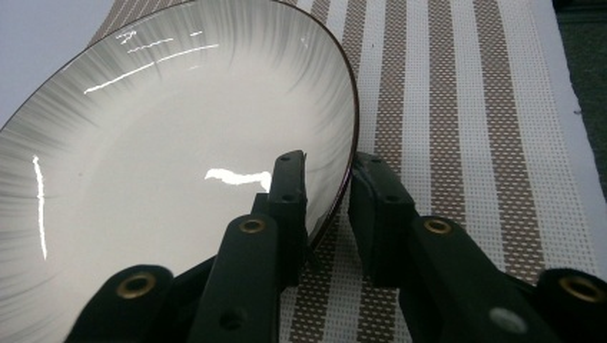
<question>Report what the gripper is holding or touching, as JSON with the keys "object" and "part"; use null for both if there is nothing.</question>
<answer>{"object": "plate", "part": "rim"}</answer>
<question>In this picture, how far from the camera is the mat at (458,107)? Answer in cm. No need to be exact. Write numbers in words.</question>
<answer>thirteen centimetres</answer>
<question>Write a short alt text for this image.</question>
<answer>A dark robotic gripper reaches over the rim of a glossy pale plate on a striped woven mat.</answer>
<question>Give the 3D distance separating pixel (498,220) and pixel (105,67). Answer in cm. No need to be exact. Write numbers in words.</question>
<answer>twenty centimetres</answer>
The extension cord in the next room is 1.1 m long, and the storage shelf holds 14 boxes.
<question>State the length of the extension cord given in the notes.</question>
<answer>The extension cord is 1.1 m long.</answer>
<question>How far off is the mat at (458,107) from pixel (17,149)? Answer in cm. No need to be exact. Write numbers in words.</question>
<answer>twenty-one centimetres</answer>
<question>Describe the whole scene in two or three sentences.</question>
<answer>A glossy, pale plate with grey streaks around its border and a dark rim lies on a woven mat with brown and white stripes. Two dark gripper fingers with brass-coloured fittings come in from the bottom, one on each side of the plate's rim. Bright reflections show on the plate's shiny surface.</answer>
